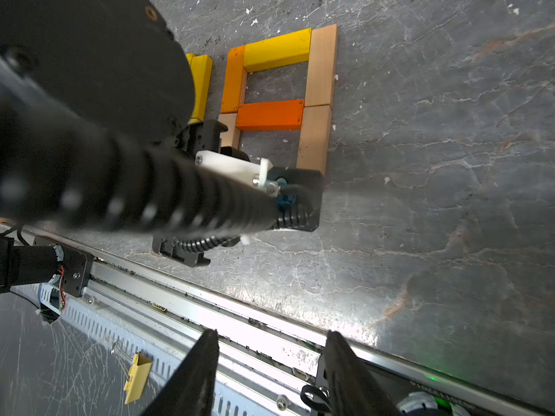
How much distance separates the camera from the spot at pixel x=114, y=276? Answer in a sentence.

The z-distance from the camera to the spot at pixel x=114, y=276 is 37.8 centimeters.

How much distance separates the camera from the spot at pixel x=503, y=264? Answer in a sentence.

The z-distance from the camera to the spot at pixel x=503, y=264 is 19.3 centimeters.

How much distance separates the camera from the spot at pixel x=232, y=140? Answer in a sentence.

The z-distance from the camera to the spot at pixel x=232, y=140 is 30.0 centimeters.

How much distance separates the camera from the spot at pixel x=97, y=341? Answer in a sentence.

The z-distance from the camera to the spot at pixel x=97, y=341 is 36.9 centimeters.

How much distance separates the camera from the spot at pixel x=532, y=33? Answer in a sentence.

The z-distance from the camera to the spot at pixel x=532, y=33 is 20.6 centimeters.

